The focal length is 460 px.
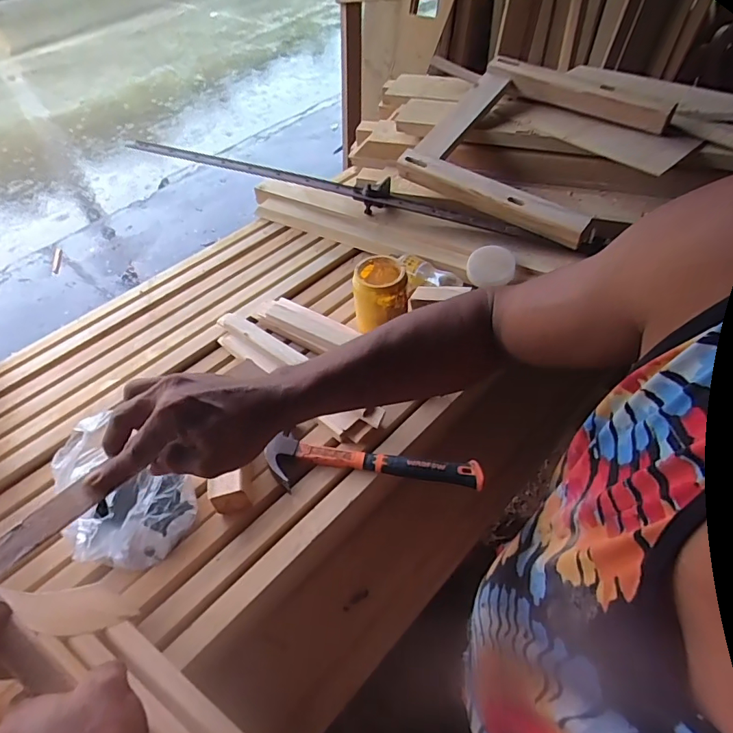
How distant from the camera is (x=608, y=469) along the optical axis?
0.301 metres

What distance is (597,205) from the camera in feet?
3.303

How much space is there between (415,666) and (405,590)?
0.680 m

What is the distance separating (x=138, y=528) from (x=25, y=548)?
0.302m

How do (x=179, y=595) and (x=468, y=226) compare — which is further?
(x=468, y=226)

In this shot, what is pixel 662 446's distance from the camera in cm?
25.1

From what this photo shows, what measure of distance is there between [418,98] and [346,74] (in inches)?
41.68

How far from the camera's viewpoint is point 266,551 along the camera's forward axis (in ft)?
2.067

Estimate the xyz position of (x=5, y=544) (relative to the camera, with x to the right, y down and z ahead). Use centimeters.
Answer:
(-25.6, 12.6, 32.8)

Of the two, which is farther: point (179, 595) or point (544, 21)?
point (544, 21)

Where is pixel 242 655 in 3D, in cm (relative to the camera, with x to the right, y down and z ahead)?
(-16.7, 39.0, 62.3)

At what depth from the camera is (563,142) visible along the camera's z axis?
0.999m

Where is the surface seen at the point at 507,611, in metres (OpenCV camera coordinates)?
(0.121, 0.210, 0.397)

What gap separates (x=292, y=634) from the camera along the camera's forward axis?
2.131ft

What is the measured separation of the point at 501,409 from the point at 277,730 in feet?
2.043

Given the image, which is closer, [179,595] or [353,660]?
[179,595]

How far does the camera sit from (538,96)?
3.496 ft

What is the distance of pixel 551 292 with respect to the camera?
14.69 inches

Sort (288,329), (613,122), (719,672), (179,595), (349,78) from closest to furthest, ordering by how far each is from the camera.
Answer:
(719,672) < (179,595) < (288,329) < (613,122) < (349,78)

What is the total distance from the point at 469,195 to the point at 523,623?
799mm

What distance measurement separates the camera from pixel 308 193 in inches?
41.25

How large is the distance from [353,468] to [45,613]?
0.386m

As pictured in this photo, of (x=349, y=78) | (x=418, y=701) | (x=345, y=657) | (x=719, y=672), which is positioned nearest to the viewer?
(x=719, y=672)
